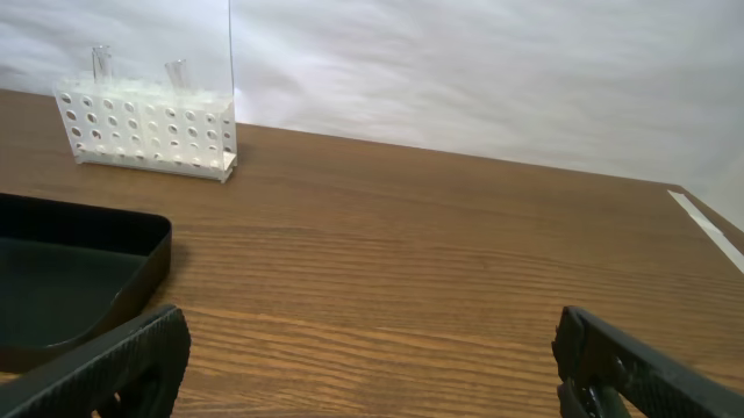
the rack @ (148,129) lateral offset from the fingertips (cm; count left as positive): +27.4
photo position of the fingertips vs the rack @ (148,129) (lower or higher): lower
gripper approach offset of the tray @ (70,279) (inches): 5.4
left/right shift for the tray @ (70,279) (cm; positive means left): +25.2
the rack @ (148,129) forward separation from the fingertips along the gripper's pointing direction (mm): 322
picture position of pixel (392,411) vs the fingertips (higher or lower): lower
